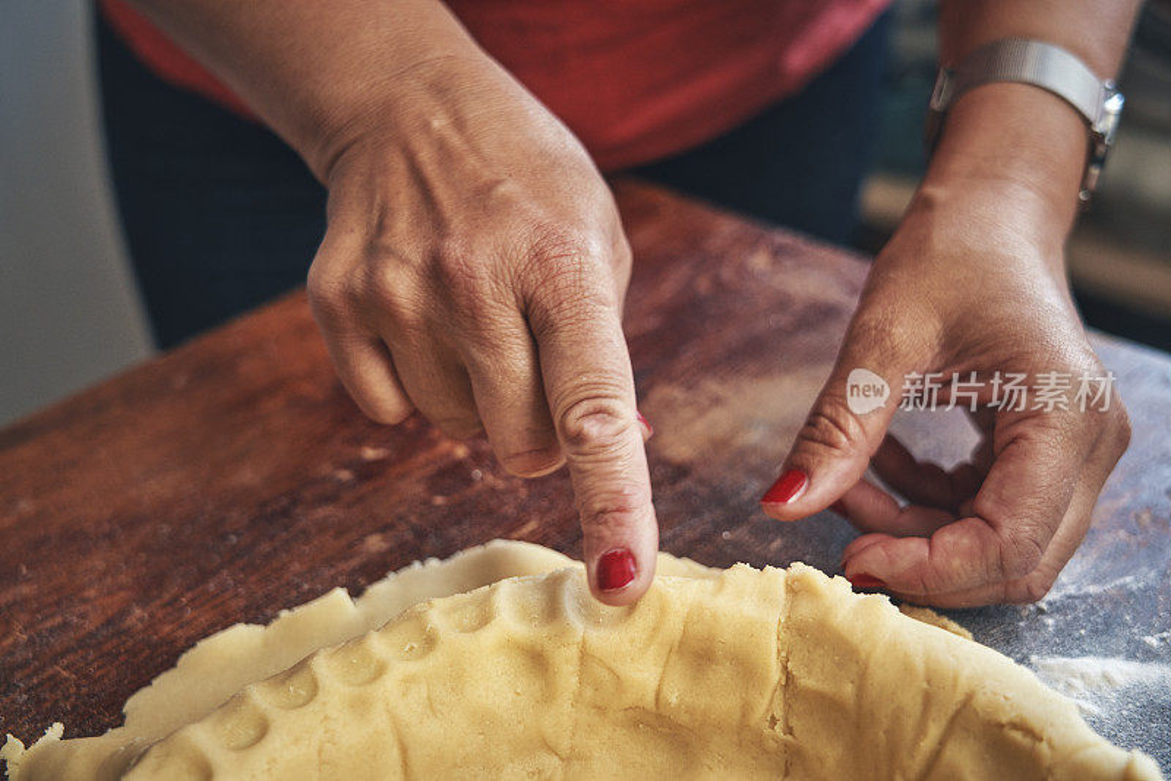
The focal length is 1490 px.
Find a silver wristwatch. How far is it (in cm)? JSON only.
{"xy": [1042, 76], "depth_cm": 43.8}
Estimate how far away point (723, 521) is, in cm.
43.6
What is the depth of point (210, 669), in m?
0.395
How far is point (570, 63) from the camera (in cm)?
50.9
